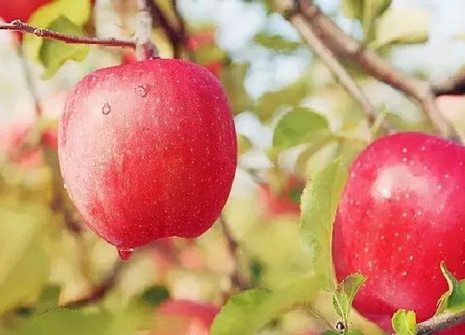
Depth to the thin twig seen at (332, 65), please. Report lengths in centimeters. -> Close to 69.7 cm.
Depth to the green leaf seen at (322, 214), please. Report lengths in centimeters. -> Close to 60.3 cm.
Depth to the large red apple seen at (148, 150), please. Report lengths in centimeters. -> Close to 56.3 cm.
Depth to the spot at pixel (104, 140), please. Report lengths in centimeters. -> Close to 56.5 cm.
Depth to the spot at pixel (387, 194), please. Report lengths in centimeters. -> Close to 62.4 cm.
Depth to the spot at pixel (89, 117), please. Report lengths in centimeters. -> Close to 57.0 cm.
